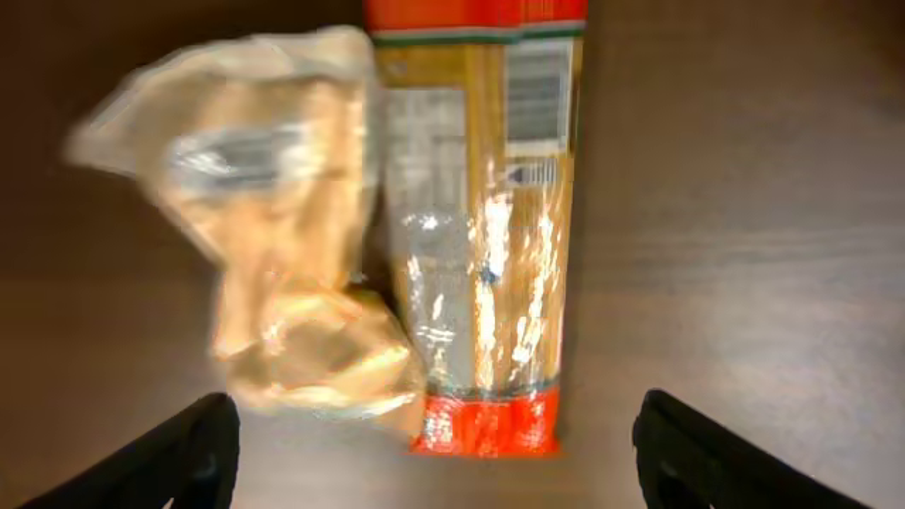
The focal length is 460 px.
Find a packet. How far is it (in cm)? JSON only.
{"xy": [478, 57], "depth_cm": 19.6}
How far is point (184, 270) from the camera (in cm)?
29.2
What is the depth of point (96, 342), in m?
0.311
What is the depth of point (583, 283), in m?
0.260
